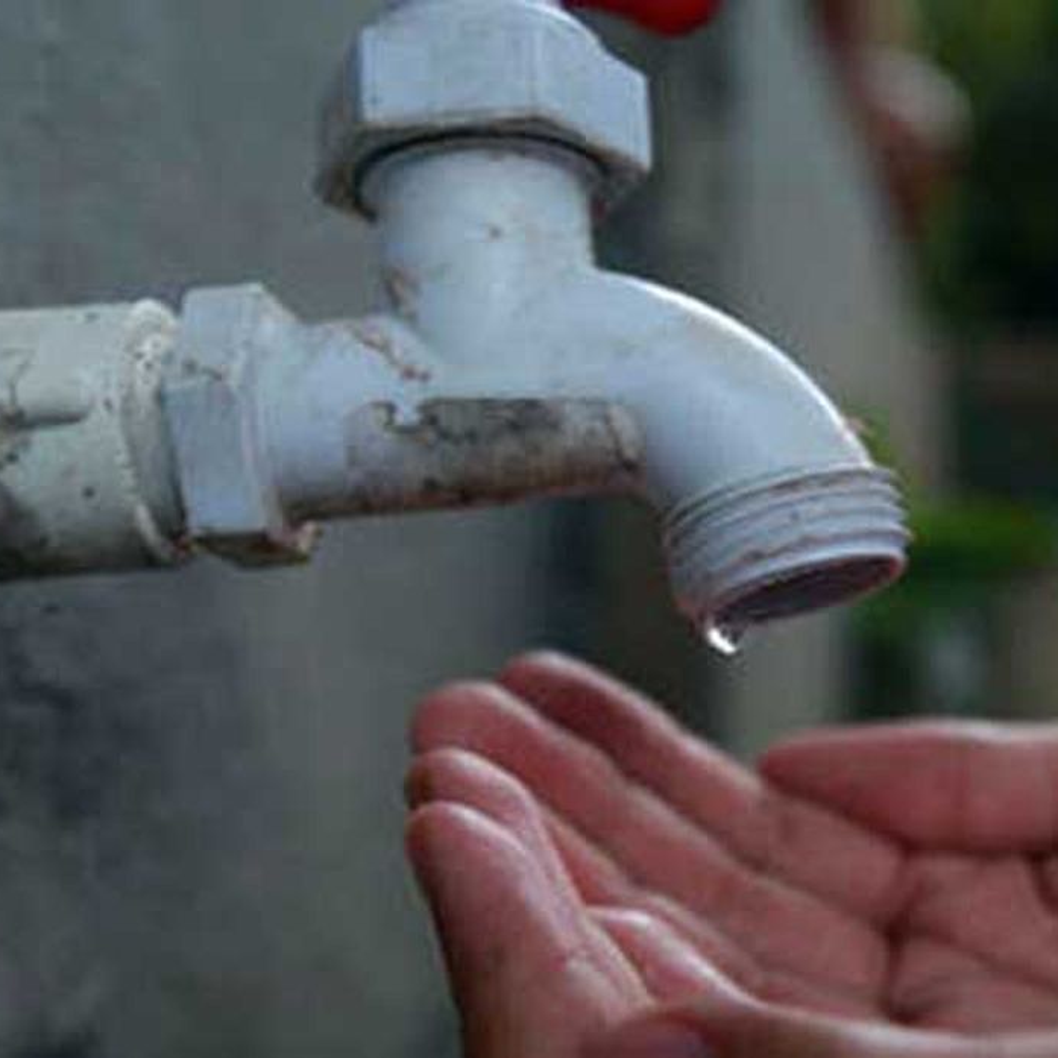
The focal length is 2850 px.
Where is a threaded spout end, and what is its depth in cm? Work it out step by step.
Pixel: (785, 547)
Edges: (673, 576), (905, 515)
Apparent size = √((905 - 673)² + (576 - 515)²) = 240 px
Real size ≈ 2.5 cm
Depth = focal length × real size / apparent size = 2850 × 2.5 / 240 = 29.7 cm
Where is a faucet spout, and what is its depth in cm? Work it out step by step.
Pixel: (576, 396)
Edges: (325, 328), (903, 547)
Apparent size = √((903 - 325)² + (547 - 328)²) = 618 px
Real size ≈ 6.5 cm
Depth = focal length × real size / apparent size = 2850 × 6.5 / 618 = 30.0 cm
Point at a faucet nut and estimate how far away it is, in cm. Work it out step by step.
Pixel: (229, 427)
Edges: (216, 287), (243, 565)
Apparent size = √((243 - 216)² + (565 - 287)²) = 279 px
Real size ≈ 2.9 cm
Depth = focal length × real size / apparent size = 2850 × 2.9 / 279 = 29.6 cm
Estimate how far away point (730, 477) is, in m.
0.295
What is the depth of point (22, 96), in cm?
35.4
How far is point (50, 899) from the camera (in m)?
0.362
